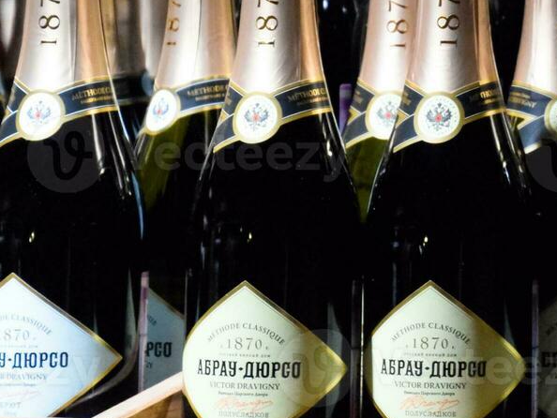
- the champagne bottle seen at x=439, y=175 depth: 118.1 centimetres.
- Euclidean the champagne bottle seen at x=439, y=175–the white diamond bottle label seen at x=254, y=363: 14.2 centimetres.
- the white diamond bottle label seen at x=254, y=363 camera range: 111.2 centimetres.
